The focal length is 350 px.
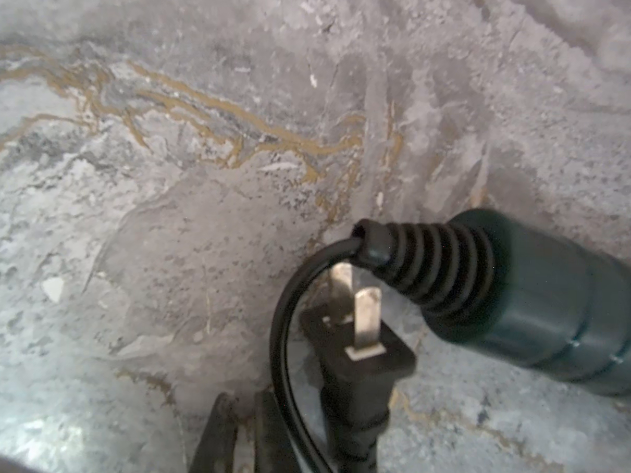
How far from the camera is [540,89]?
0.413ft

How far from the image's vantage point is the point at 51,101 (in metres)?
0.076

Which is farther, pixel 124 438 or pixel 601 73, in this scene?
pixel 601 73

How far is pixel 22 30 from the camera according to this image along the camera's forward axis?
7.2 centimetres

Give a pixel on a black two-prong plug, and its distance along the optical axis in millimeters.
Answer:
(357, 340), 93 millimeters

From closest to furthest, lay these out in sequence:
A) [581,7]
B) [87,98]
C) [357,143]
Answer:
[87,98] → [357,143] → [581,7]

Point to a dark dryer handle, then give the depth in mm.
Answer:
(580,308), 97 mm

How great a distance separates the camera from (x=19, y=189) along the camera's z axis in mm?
75

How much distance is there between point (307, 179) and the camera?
10.1 centimetres

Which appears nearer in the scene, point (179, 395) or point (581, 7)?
point (179, 395)

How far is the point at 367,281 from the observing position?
0.363ft

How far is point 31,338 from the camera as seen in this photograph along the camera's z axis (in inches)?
3.12

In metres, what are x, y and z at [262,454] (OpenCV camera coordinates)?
(-0.012, 0.042, 0.075)

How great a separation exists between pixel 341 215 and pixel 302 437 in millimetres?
57

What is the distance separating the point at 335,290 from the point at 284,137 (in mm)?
42

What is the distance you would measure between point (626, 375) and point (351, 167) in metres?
0.080

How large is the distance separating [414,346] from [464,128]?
0.065 metres

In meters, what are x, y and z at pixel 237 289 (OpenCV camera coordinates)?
(-0.023, 0.014, 0.097)

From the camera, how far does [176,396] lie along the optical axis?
9.4cm
